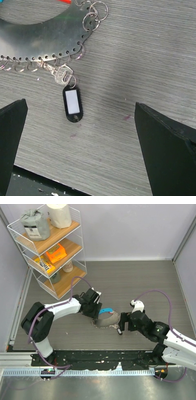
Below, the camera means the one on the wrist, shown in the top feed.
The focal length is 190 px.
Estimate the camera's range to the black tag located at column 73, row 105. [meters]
0.244 meters
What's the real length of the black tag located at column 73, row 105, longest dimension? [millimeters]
47 millimeters
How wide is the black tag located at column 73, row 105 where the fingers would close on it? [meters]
0.021 meters
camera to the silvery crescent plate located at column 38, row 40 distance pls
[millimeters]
253 millimeters
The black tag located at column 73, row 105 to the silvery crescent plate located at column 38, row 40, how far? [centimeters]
9.6 centimeters
